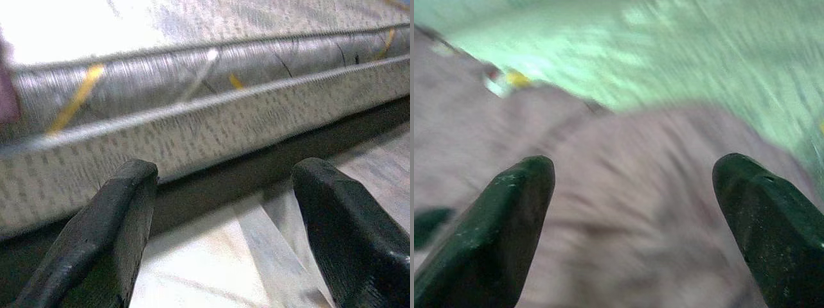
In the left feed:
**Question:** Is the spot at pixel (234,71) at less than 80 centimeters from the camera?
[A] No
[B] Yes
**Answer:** B

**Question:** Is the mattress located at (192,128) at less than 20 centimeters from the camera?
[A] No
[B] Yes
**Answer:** A

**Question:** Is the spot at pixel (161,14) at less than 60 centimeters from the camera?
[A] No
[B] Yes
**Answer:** B

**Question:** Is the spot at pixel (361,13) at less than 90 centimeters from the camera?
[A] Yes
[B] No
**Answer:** A

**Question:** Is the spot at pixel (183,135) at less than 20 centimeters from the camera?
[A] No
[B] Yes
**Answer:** A

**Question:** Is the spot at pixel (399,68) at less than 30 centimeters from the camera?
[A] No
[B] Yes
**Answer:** A

